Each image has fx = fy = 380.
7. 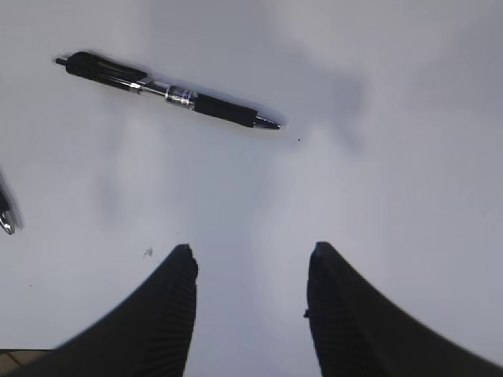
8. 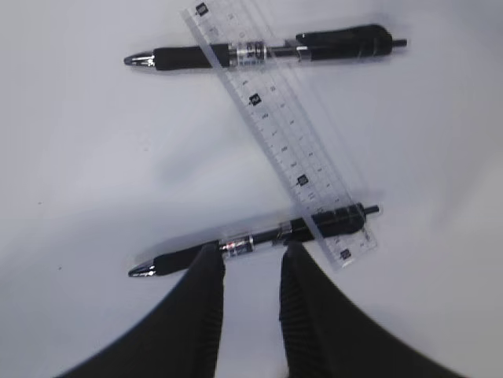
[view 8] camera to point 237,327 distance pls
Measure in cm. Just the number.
24.3
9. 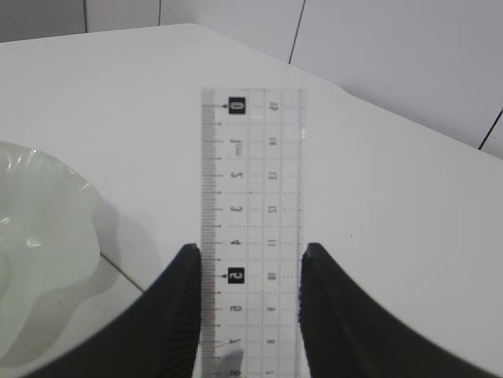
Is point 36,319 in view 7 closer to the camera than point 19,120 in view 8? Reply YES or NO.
NO.
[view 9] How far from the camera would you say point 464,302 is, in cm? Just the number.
35.4
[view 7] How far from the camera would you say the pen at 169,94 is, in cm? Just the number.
23.8
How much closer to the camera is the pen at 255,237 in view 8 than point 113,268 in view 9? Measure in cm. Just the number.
8.7
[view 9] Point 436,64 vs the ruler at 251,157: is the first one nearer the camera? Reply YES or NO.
NO.
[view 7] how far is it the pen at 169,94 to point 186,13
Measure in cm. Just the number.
5.1
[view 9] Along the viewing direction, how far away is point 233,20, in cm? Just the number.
88.0
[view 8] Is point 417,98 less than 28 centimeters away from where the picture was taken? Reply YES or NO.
YES.
